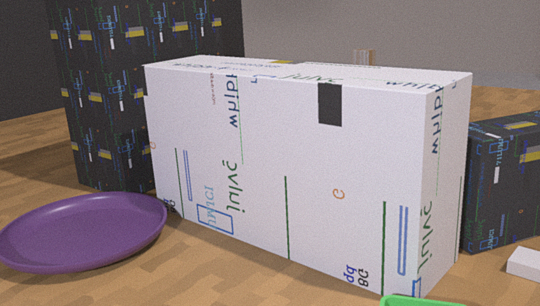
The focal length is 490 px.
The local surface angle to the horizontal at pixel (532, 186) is 90°.
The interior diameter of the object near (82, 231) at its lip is 13 cm.
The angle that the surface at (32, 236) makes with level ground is 0°.
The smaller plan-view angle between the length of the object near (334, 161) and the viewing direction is 49°.
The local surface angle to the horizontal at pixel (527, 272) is 90°.
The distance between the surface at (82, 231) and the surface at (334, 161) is 24 cm.
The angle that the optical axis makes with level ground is 18°.
